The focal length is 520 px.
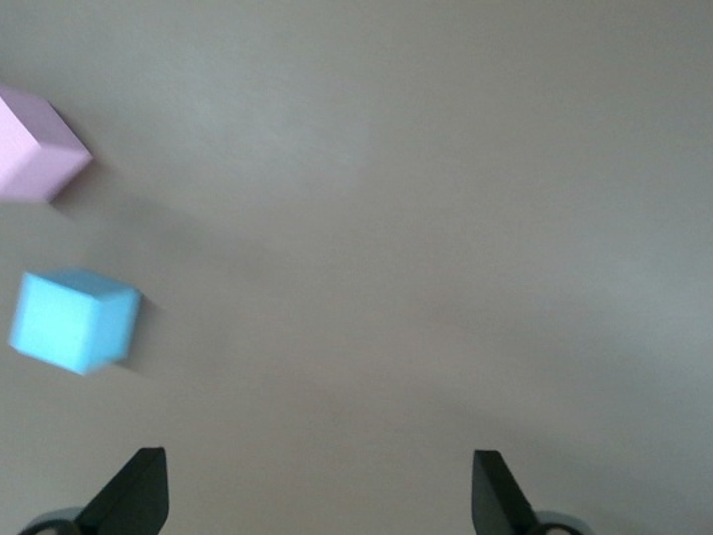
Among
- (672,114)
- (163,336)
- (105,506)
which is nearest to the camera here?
(105,506)

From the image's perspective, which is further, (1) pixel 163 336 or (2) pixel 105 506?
(1) pixel 163 336

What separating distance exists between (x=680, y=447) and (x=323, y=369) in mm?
290

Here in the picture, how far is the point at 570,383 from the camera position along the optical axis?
0.409m

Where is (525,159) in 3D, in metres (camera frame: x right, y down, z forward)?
(0.129, -0.082, 0.399)

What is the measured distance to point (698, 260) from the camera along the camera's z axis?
39.1cm

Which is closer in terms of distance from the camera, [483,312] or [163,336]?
[483,312]

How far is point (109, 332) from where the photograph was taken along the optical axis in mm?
418

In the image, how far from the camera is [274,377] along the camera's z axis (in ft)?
1.428

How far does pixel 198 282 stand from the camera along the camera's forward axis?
43.5cm

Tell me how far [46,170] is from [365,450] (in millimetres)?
346

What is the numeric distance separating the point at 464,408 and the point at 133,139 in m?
0.353

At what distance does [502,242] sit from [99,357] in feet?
1.101

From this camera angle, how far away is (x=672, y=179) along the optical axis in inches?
15.30

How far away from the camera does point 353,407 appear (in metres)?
0.430

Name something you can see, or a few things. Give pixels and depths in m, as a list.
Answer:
- loose light blue block (74,320): 0.386 m

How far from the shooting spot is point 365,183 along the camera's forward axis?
0.413 m

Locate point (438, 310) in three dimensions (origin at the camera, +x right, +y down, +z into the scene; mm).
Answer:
(65, 35, 415)
